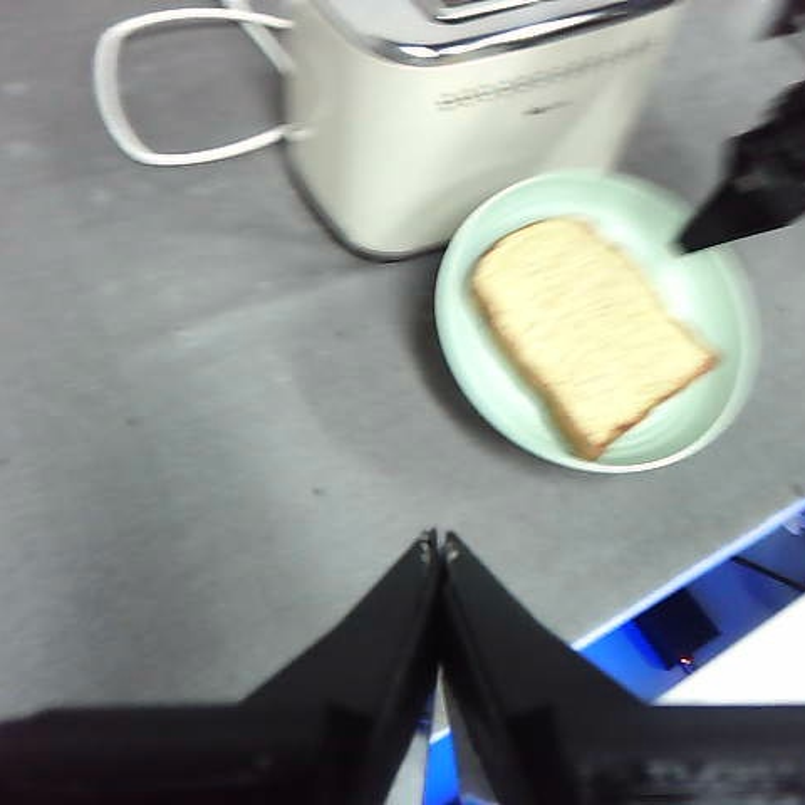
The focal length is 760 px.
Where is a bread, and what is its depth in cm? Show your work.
Position in the image: (572, 311)
Edges: (511, 233), (650, 409)
Size in pixels = √((650 − 511)² + (409 − 233)²) = 224 px
Physical size ≈ 15.8 cm
Distance = focal length × physical size ÷ size in pixels = 760 × 15.8 ÷ 224 = 53.6 cm
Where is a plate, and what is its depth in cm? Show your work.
Position in the image: (703, 289)
Edges: (436, 322), (757, 322)
Size in pixels = 757 − 436 = 321 px
Physical size ≈ 21.4 cm
Distance = focal length × physical size ÷ size in pixels = 760 × 21.4 ÷ 321 = 50.7 cm
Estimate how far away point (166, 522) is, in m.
0.442
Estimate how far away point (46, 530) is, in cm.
43.0
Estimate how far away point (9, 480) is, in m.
0.443
